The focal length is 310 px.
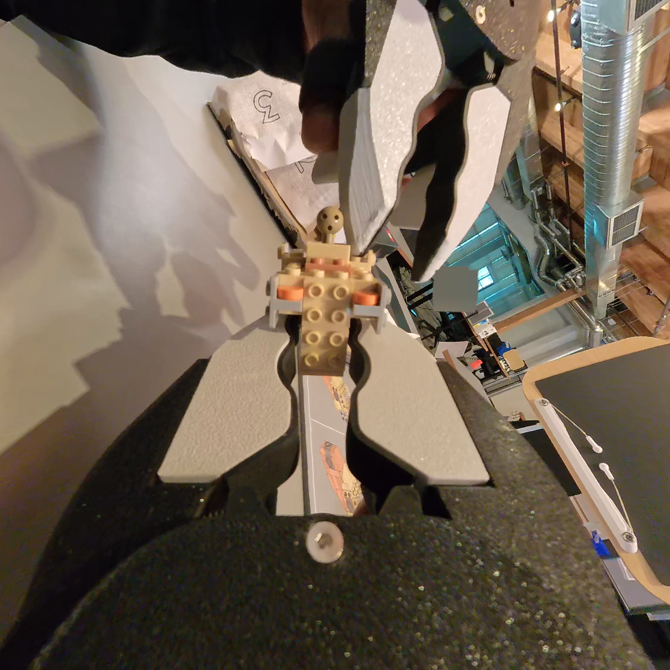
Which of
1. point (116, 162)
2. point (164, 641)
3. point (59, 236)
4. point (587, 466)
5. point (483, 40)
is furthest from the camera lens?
point (587, 466)

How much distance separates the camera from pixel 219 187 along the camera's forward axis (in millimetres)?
318

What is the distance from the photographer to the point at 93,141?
20.6 cm

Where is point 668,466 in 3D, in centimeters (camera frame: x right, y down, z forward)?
(45.7, 18.1, 44.9)

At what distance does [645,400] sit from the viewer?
19.63 inches

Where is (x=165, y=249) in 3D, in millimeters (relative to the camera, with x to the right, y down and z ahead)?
(-120, -61, 213)

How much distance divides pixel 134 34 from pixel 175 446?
282 millimetres

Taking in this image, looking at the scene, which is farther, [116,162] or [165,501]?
[116,162]

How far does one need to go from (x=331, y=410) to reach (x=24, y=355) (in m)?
0.212

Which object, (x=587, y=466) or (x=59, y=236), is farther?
(x=587, y=466)

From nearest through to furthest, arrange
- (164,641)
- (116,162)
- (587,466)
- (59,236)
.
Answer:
(164,641) → (59,236) → (116,162) → (587,466)

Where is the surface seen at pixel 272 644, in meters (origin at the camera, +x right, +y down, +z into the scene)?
(-0.008, 0.040, 0.040)

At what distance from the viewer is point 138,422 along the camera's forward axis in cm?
7.2

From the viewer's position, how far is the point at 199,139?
33.3 cm

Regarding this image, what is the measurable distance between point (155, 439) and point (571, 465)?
60.3cm

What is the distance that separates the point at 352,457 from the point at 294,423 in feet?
0.055

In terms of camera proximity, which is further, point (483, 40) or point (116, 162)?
point (116, 162)

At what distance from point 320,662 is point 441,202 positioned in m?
0.149

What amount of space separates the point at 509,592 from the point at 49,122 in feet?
0.976

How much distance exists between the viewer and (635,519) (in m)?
0.432

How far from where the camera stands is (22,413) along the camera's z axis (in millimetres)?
113

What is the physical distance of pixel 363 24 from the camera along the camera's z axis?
0.103 meters

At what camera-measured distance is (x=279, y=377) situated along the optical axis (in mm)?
88
